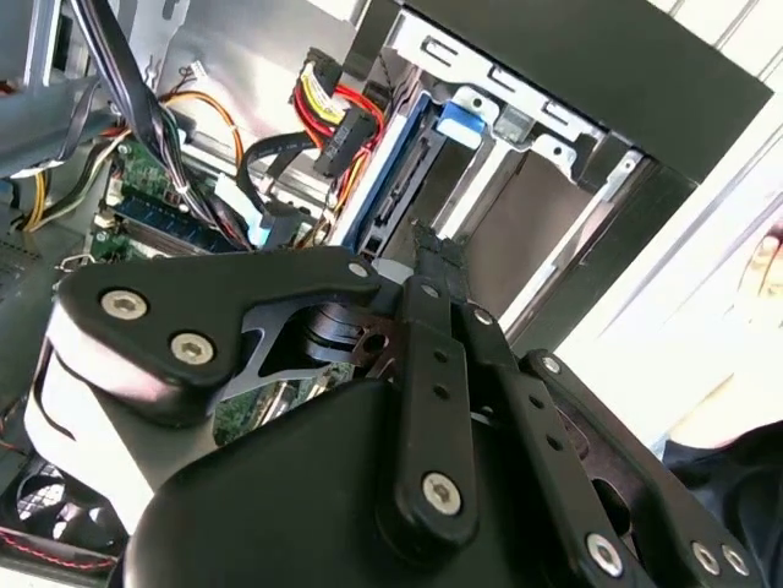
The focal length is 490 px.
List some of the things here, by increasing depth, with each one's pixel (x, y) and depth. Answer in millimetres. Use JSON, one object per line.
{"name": "black power connector", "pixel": [356, 126], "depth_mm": 151}
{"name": "blue plastic latch", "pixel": [455, 123], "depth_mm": 172}
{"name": "black power connector", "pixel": [327, 71], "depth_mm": 188}
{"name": "black cable bundle", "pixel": [293, 142], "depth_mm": 213}
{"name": "black cable bundle", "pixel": [82, 109], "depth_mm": 240}
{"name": "black cable bundle", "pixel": [154, 128], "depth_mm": 245}
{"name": "green circuit board", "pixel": [138, 169], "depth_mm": 331}
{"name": "black cable bundle", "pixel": [80, 185], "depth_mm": 332}
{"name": "black computer fan", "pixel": [59, 507], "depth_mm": 337}
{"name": "green circuit board", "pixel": [104, 246], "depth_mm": 357}

